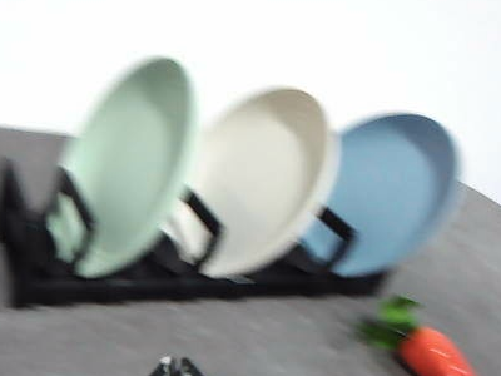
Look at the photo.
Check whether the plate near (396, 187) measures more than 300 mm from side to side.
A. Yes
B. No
B. No
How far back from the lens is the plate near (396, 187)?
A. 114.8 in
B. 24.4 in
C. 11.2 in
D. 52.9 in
B. 24.4 in
